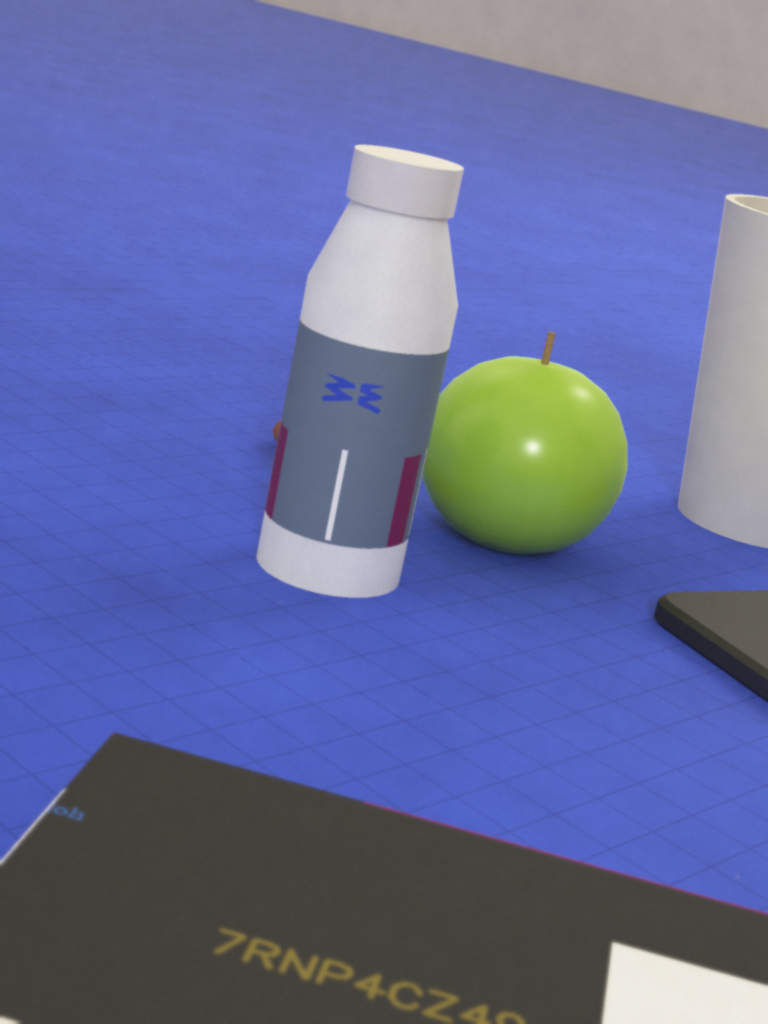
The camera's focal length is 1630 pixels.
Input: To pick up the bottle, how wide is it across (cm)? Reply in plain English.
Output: Around 4.2 cm across.
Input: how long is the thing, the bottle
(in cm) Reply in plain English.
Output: 12.4 cm end to end.
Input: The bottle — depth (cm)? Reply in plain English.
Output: That's 43.9 cm.
